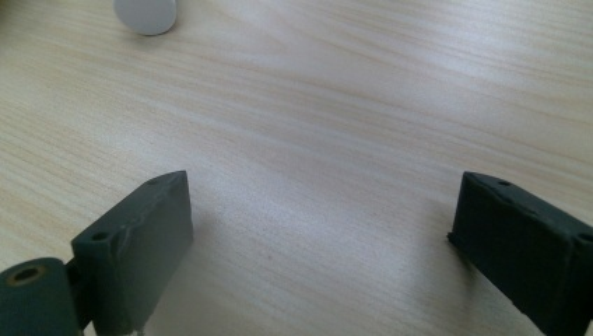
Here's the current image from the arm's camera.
depth check: the surface at (181,252) vs the surface at (217,136), which is farther
In terms of distance to the camera, between the surface at (181,252) and the surface at (217,136) the larger belongs to the surface at (217,136).

depth check: the surface at (432,100) vs the surface at (371,200), which is farther
In terms of distance to the camera, between the surface at (432,100) and the surface at (371,200) the larger belongs to the surface at (432,100).

Need depth of the surface at (484,172) from the camera. Give it in mm.
Measured from the camera, the surface at (484,172) is 115 mm away.

Give me the range from the camera to the surface at (186,170). Give it in mm.
Judging by eye, the surface at (186,170) is 114 mm from the camera.

Measure how far the surface at (432,100) and the surface at (181,252) are from each other. Give it in mm.
In the real scene, the surface at (432,100) and the surface at (181,252) are separated by 115 mm, point to point.

Estimate depth: the surface at (108,93). Give it in mm.
The range from the camera to the surface at (108,93) is 131 mm.

